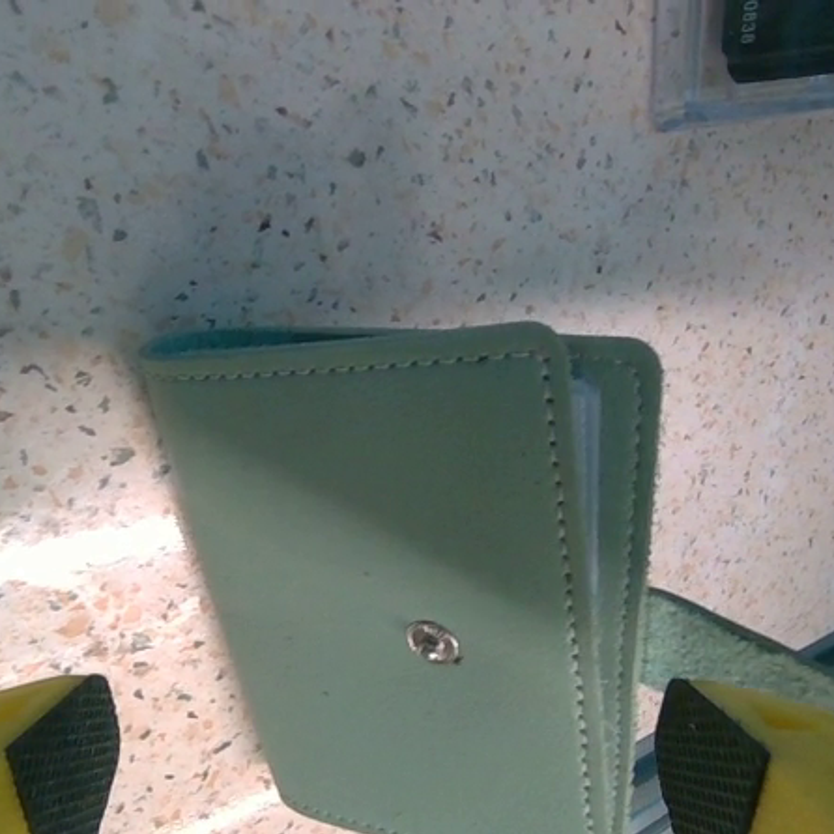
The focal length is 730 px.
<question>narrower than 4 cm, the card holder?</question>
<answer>no</answer>
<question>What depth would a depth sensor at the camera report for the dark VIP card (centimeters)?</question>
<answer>around 17.0 cm</answer>
